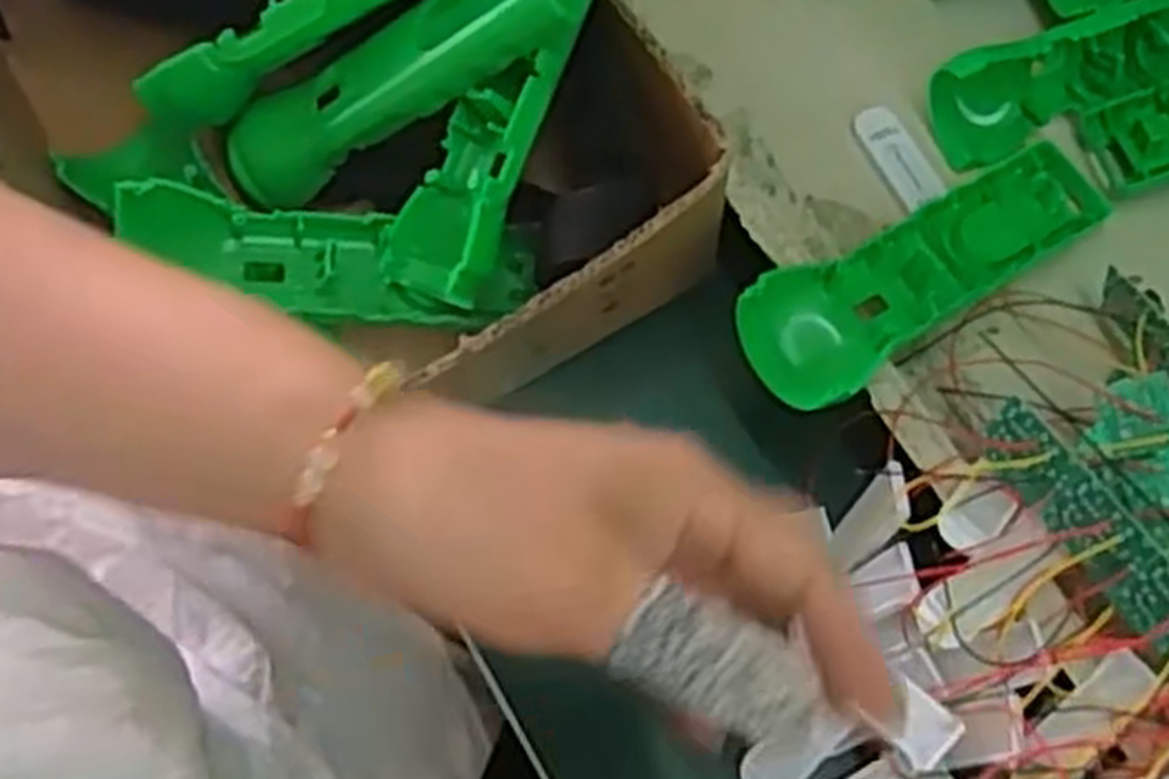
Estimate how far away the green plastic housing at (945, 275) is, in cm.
48.0
